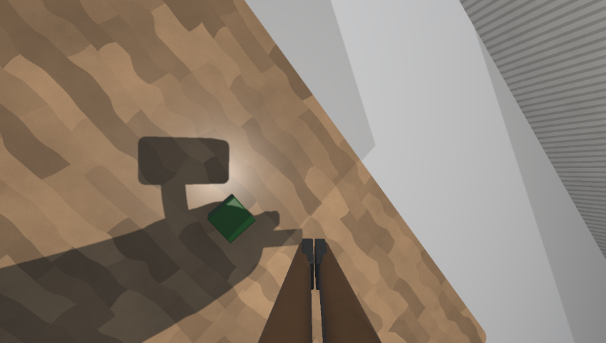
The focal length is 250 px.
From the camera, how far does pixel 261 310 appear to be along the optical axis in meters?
0.247

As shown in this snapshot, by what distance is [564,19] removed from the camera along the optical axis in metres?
0.358

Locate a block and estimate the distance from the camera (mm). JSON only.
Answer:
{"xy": [230, 218], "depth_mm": 209}

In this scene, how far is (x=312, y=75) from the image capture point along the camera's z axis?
267 millimetres

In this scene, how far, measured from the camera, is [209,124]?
0.752 ft

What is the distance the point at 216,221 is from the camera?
205 mm

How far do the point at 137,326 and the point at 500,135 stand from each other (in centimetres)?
49.8

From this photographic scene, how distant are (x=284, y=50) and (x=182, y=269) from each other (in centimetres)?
23.1

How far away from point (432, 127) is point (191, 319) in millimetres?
345

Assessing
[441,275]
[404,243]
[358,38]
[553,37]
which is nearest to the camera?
[358,38]

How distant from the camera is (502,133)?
373mm

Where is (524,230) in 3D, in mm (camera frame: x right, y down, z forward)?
(348, 93, 392)

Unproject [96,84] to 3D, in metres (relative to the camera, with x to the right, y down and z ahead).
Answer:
(-0.165, -0.069, 0.200)

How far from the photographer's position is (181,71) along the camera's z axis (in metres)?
0.221

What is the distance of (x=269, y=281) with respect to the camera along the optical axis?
0.249m

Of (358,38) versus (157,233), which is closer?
(157,233)

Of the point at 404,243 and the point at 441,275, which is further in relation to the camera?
the point at 441,275

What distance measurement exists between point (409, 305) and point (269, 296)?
0.183 m
